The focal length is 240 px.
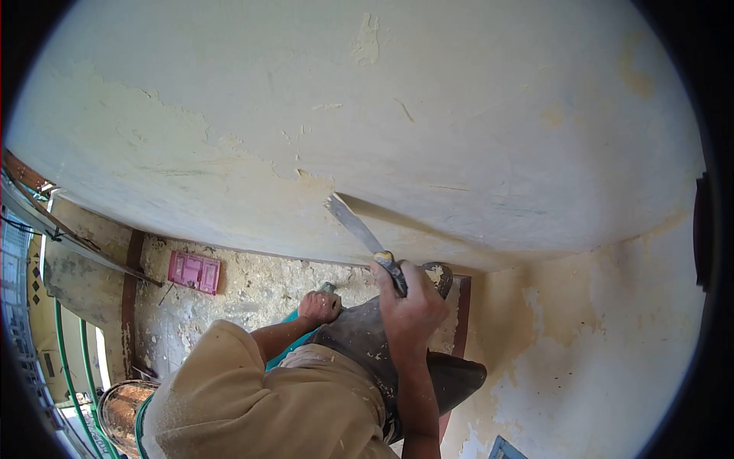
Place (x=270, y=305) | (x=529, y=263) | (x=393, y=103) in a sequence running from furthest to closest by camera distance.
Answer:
(x=270, y=305) → (x=529, y=263) → (x=393, y=103)

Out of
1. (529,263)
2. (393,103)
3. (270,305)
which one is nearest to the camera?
(393,103)

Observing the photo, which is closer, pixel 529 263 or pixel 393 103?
pixel 393 103

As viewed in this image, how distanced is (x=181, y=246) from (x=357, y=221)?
1.17 m

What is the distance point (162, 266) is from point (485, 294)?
61.42 inches

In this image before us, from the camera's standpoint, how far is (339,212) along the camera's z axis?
27.2 cm

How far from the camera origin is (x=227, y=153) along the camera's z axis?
7.24 inches

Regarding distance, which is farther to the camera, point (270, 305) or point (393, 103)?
point (270, 305)

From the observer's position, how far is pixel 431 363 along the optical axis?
1.743ft

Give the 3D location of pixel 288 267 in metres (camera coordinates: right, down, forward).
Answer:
(-0.286, 0.156, 0.997)

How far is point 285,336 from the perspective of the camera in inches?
15.86

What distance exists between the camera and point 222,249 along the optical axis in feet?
3.24

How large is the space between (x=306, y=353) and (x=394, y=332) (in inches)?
10.54

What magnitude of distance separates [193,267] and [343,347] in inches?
36.31

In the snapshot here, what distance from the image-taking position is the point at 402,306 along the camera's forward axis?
0.25 meters

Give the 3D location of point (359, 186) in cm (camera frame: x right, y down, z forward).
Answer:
(0.5, -4.5, 23.1)

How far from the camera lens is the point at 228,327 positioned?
0.19 metres

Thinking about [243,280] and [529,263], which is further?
[243,280]

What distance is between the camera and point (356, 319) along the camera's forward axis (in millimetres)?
506

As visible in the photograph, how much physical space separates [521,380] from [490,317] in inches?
10.99

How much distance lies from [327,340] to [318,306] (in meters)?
0.10

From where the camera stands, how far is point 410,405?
284mm

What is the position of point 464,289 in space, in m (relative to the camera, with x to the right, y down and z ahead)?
(0.488, 0.253, 0.932)
